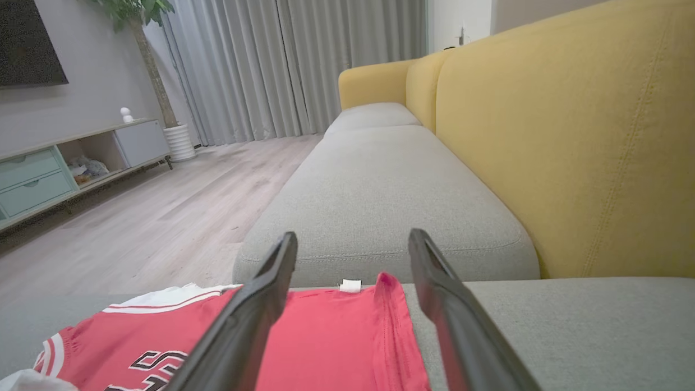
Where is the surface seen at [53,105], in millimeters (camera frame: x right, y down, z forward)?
(-2190, -678, 2022)

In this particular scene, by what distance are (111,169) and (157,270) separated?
174.4 centimetres

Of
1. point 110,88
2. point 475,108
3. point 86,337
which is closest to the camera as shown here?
point 86,337

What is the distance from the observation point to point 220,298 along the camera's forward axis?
32.9 cm

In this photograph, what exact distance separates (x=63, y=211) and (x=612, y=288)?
9.727ft

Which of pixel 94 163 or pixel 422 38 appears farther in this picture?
pixel 422 38

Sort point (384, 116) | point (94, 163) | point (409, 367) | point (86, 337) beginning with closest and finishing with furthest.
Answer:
1. point (409, 367)
2. point (86, 337)
3. point (384, 116)
4. point (94, 163)

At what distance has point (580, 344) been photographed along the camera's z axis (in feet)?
0.726

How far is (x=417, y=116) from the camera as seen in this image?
5.836 ft

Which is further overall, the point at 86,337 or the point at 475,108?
the point at 475,108

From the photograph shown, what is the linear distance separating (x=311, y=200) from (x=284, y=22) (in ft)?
10.624

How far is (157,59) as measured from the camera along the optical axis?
3091 millimetres

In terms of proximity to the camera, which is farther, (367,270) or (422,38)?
(422,38)

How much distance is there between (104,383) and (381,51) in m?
3.524

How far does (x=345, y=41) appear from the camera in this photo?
3.195 metres

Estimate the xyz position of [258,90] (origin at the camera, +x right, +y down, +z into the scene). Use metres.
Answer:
(-1.080, -1.274, 3.457)

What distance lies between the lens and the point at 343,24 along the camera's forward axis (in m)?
3.135

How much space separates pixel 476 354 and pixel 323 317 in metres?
0.254

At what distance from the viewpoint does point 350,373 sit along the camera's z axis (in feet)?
0.706

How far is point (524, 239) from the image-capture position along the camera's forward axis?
0.458m

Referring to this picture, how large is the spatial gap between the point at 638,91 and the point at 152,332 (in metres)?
0.616

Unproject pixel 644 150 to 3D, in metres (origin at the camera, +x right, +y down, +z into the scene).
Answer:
(0.357, -0.055, 0.319)

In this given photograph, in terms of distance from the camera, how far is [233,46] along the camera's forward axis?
329.4 cm
